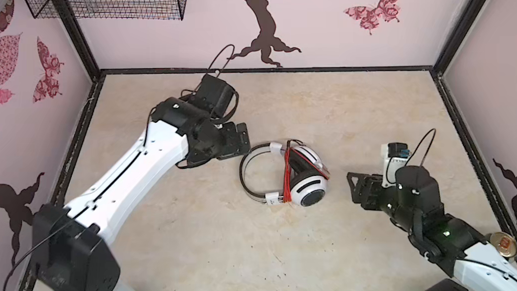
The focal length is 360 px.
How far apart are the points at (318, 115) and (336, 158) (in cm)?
15.5
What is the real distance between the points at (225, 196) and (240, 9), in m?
0.553
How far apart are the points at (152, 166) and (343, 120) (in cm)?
73.3
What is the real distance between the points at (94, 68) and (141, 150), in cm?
82.2
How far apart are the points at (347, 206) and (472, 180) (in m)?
0.364
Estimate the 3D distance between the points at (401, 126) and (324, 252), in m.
0.460
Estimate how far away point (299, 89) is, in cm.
118.5
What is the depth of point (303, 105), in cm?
114.0
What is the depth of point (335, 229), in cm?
89.2
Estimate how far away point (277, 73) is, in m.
1.234
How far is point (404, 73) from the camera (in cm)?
123.0
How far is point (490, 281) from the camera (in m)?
0.521
